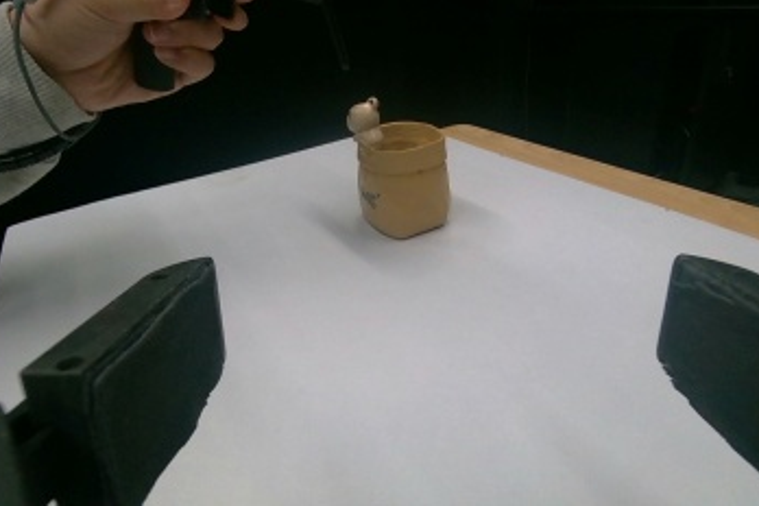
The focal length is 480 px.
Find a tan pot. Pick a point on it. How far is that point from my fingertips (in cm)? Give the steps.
Where the fingertips would meet: pixel (433, 271), depth ≈ 11.2 cm
Tan pot: pixel (404, 179), depth ≈ 36.8 cm
Forward = object depth - fingertip depth = 36.8 - 11.2 = 25.6 cm
Right of the fingertips ≈ -0.2 cm
Down from the fingertips ≈ -5.6 cm
Straight-line distance = sqrt(forward^2 + right^2 + down^2) = sqrt(25.6^2 + (-0.2)^2 + (-5.6)^2) = 26.2 cm
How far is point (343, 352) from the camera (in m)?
0.28
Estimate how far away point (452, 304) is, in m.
0.31
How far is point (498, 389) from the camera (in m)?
0.25
